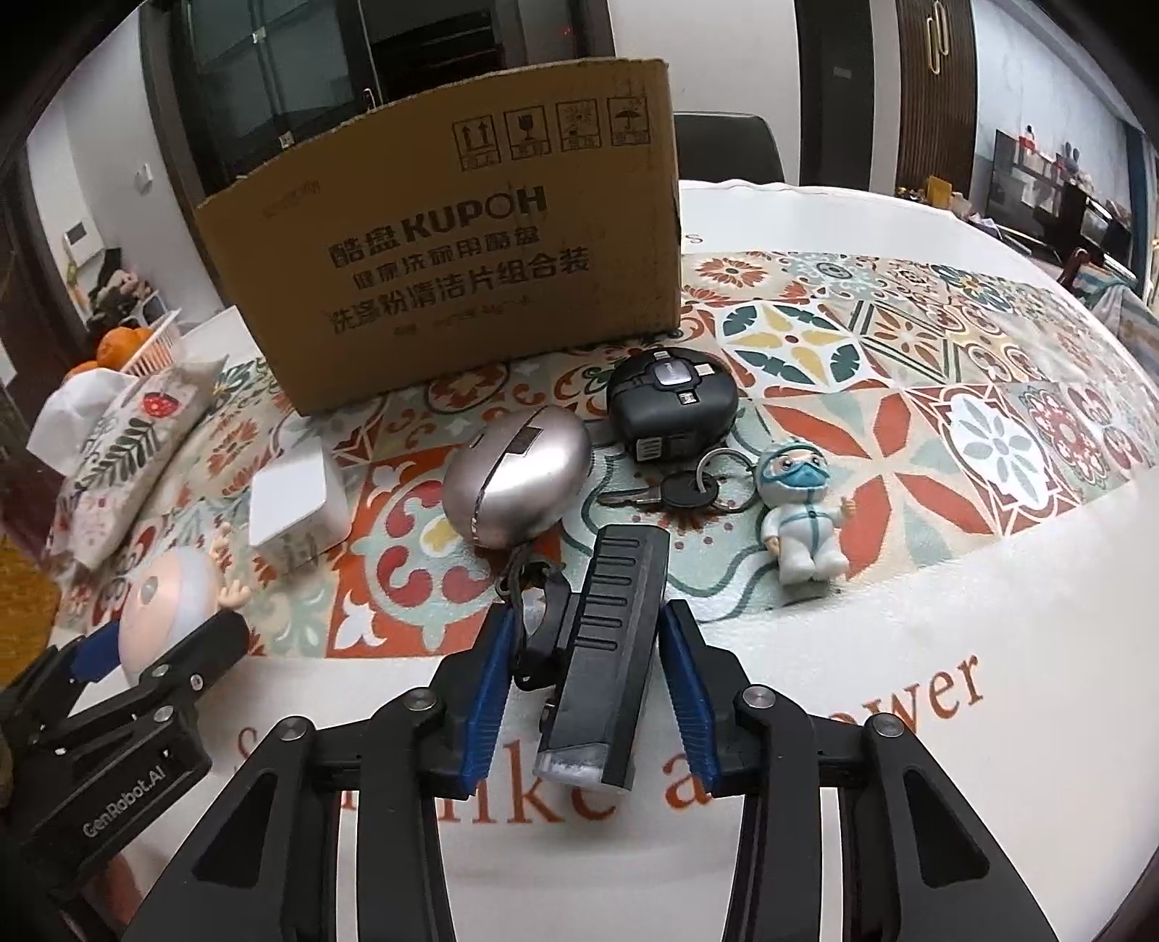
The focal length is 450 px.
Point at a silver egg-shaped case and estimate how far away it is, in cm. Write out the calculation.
Position in the image: (515, 479)
Edges: (454, 529), (582, 424)
Size in the image = √((582 − 454)² + (529 − 424)²) = 166 px
Actual size ≈ 5.5 cm
Depth = focal length × actual size ÷ size in the image = 450 × 5.5 ÷ 166 = 14.9 cm
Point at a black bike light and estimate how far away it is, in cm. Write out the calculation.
Position in the image: (609, 645)
Edges: (566, 648), (651, 662)
Size in the image = √((651 − 566)² + (662 − 648)²) = 86 px
Actual size ≈ 1.9 cm
Depth = focal length × actual size ÷ size in the image = 450 × 1.9 ÷ 86 = 9.9 cm
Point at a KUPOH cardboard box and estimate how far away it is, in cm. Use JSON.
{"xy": [464, 240], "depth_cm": 16.9}
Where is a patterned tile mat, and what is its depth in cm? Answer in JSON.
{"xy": [906, 406], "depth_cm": 17.7}
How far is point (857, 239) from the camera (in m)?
0.329
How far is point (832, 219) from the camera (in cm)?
37.1
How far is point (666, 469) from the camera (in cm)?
17.0
